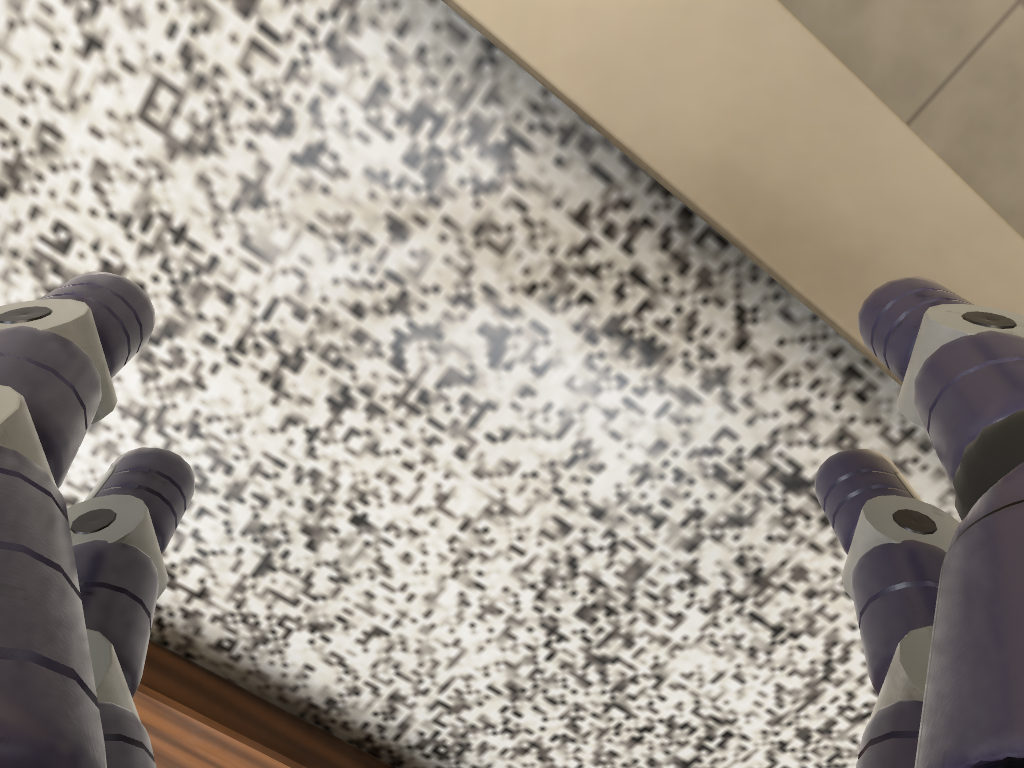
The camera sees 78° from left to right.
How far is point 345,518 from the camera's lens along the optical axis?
340mm

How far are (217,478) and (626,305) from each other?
8.93 inches

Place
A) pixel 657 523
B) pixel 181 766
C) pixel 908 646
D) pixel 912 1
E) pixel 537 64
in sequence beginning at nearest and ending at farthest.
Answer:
1. pixel 908 646
2. pixel 537 64
3. pixel 657 523
4. pixel 181 766
5. pixel 912 1

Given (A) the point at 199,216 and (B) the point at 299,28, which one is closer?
(B) the point at 299,28

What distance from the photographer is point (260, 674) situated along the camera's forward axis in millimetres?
380

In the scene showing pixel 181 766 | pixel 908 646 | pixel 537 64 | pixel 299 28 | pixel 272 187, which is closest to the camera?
pixel 908 646

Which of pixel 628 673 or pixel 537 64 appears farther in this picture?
pixel 628 673

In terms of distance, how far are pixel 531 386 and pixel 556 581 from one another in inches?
4.61

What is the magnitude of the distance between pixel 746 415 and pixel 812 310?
5.9cm

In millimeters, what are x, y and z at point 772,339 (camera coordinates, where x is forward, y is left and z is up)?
(301, -123, 21)

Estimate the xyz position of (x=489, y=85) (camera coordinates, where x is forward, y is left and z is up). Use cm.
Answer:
(26.3, 0.9, 12.3)

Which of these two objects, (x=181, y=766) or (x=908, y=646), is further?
(x=181, y=766)

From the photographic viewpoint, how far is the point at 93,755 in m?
0.064

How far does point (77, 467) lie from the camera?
331 mm

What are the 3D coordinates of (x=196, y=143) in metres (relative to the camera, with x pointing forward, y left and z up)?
(0.273, 0.135, 0.103)

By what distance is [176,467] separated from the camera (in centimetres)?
20.5

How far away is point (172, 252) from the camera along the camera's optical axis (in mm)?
290

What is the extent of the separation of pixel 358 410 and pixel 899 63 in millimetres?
1250

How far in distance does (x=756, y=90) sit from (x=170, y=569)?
0.370m

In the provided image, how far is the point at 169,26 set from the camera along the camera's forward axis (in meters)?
0.257

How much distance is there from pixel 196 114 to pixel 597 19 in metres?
0.169

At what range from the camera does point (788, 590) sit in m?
0.354

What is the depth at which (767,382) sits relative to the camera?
30.9 centimetres
